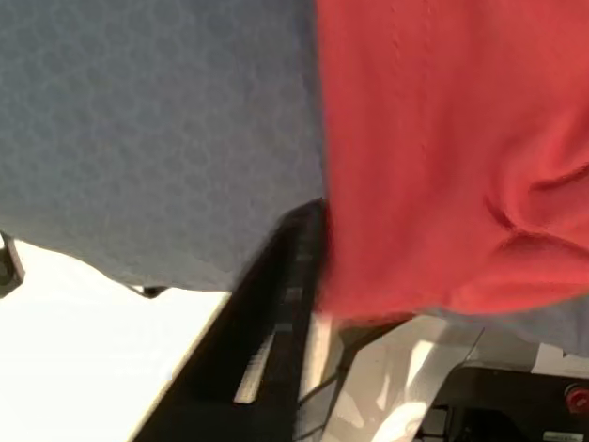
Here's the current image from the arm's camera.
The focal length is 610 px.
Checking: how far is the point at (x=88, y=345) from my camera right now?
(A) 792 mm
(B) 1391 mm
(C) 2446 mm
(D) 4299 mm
A
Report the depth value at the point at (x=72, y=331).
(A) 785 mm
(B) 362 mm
A
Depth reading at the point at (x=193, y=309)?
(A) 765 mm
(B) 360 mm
A
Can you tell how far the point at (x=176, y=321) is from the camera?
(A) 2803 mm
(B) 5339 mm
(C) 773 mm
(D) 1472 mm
C
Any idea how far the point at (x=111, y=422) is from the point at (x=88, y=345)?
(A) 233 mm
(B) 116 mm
B
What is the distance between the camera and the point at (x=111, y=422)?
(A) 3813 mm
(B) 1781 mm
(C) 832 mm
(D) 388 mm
C
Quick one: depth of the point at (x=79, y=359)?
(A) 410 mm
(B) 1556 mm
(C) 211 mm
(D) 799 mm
D
